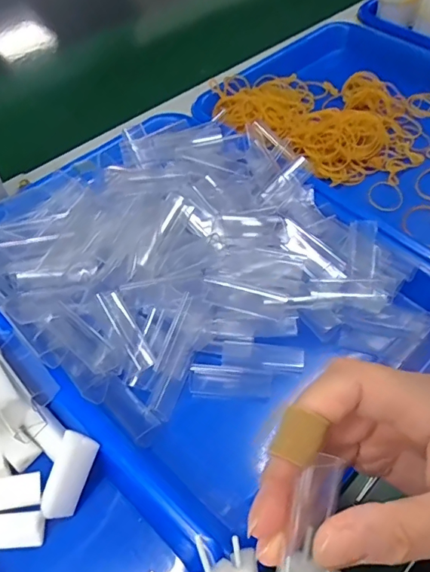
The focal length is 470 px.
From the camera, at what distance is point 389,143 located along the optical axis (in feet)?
1.447

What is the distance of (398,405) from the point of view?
172mm

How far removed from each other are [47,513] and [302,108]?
0.411 metres

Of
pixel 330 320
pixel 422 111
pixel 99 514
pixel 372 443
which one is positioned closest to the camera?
pixel 372 443

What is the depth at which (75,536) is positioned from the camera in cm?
25.9

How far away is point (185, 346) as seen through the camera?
31.4 cm

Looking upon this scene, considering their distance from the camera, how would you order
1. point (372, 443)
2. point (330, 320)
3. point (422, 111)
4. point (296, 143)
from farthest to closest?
1. point (422, 111)
2. point (296, 143)
3. point (330, 320)
4. point (372, 443)

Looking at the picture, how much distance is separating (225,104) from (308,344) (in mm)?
266

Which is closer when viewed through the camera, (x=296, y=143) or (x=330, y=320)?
(x=330, y=320)

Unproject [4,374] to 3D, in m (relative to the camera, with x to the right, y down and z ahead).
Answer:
(-0.124, 0.053, 0.278)

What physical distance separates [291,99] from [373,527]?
1.386ft

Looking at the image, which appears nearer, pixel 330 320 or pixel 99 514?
pixel 99 514

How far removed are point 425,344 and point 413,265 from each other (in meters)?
0.058

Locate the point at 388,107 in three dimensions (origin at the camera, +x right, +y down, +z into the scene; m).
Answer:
(0.171, -0.175, 0.474)

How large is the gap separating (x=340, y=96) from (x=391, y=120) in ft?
0.200

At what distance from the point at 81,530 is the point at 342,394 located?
18.5 cm

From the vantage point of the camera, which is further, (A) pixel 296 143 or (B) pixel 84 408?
(A) pixel 296 143

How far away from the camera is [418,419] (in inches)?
6.75

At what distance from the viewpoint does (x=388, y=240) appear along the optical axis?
1.142 ft

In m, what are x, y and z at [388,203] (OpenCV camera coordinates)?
(0.150, -0.070, 0.406)

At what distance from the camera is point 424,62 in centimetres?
49.0

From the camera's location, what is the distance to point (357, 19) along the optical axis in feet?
1.809

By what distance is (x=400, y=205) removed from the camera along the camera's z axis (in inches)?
15.92
